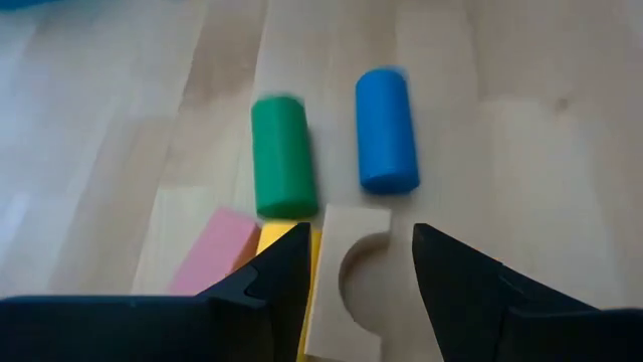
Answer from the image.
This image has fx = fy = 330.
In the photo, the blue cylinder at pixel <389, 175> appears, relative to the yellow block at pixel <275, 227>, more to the right.
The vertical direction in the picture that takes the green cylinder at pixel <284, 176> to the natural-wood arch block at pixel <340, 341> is down.
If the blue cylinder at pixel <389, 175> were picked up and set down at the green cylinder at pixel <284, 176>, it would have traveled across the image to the left.
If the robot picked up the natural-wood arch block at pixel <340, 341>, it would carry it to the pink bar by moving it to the left in the frame.
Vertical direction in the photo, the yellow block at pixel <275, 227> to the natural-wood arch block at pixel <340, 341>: down.
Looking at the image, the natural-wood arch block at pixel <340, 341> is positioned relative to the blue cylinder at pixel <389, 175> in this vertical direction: down.
